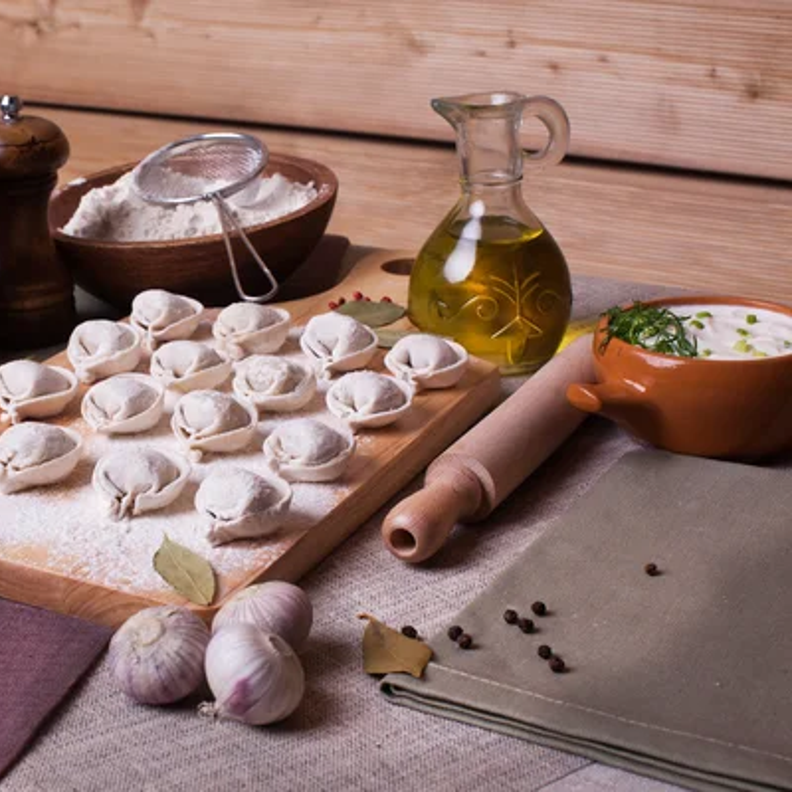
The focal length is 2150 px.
Tell me the distance from the viewpoint to the wooden pepper grinder @ (20, 232). [centimetres] Just the number. -> 129.0
Do you think the metal sieve @ (208, 183) or the point at (543, 4) is closer to the camera? -> metal sieve @ (208, 183)
ok so the point at (492, 678) and the point at (727, 402), which one is further away from the camera in this shot -> point at (727, 402)
I want to know how far the wooden rolling pin @ (492, 458) is from the camera. [centimetres] Just the number. -> 107.9
In this picture, how far from the camera is the point at (321, 648) in centimetres? Just the number. -> 98.2
how far away is the wooden rolling pin @ (492, 458) from the point at (321, 648)
[centimetres] Just the number. -> 15.7
